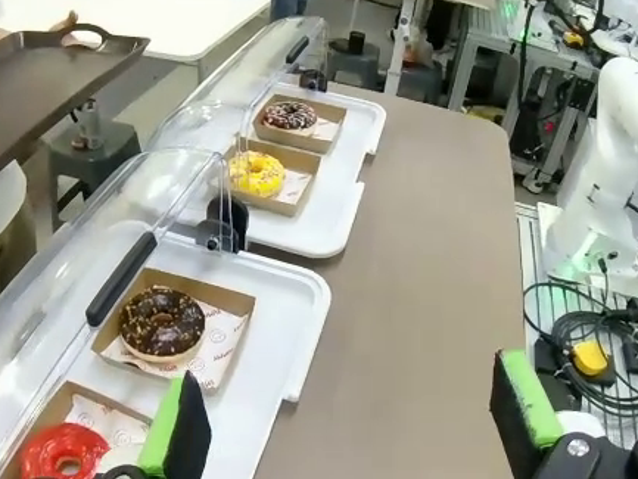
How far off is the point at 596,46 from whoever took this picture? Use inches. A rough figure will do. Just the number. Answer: 84
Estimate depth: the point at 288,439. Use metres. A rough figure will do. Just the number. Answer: 0.50
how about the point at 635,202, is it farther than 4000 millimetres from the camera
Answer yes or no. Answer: no
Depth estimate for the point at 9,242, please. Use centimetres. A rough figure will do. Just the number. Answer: 90
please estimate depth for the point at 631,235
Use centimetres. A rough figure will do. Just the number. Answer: 93
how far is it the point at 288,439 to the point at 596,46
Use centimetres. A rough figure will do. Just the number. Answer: 237
